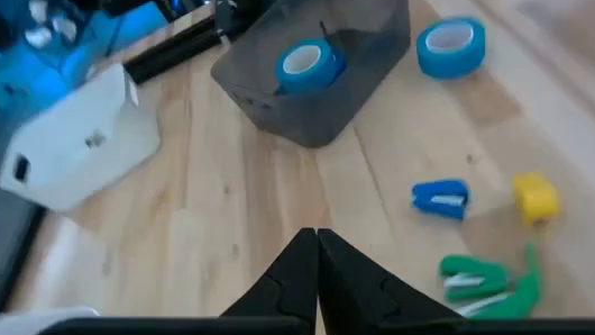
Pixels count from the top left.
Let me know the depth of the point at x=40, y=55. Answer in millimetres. The camera is 3641 mm from the point at x=40, y=55.
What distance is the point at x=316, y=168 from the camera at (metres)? Roughly 0.355 m.
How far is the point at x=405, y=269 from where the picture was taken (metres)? About 0.262 m from the camera.
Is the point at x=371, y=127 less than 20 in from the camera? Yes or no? Yes
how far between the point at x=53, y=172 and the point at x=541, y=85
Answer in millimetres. The distance is about 581 mm.
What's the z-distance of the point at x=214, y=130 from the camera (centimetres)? Its depth is about 46.0 cm.
